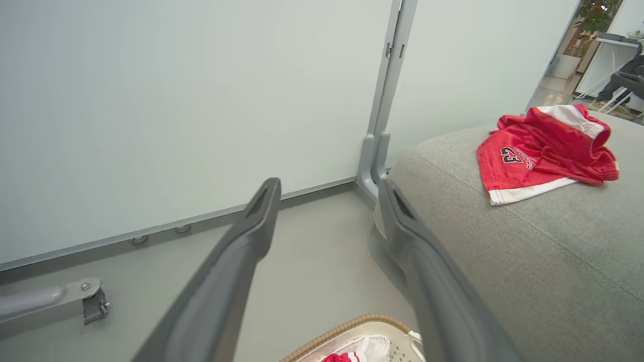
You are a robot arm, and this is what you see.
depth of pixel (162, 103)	495mm.
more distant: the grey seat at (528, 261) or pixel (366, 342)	Pixel (366, 342).
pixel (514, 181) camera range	383mm.
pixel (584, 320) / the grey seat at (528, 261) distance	92mm.
